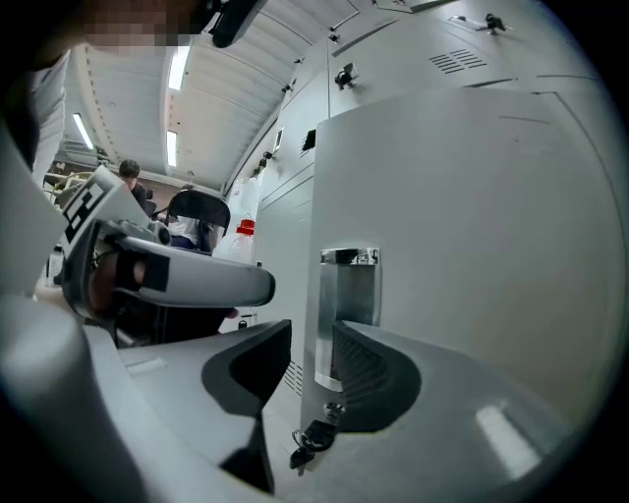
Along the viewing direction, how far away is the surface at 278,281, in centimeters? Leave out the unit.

27.8

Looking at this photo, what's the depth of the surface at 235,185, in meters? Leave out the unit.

1.490

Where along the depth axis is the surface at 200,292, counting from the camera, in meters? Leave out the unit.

0.067

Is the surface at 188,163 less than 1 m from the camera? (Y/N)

N.

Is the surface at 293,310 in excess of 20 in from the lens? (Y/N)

N.

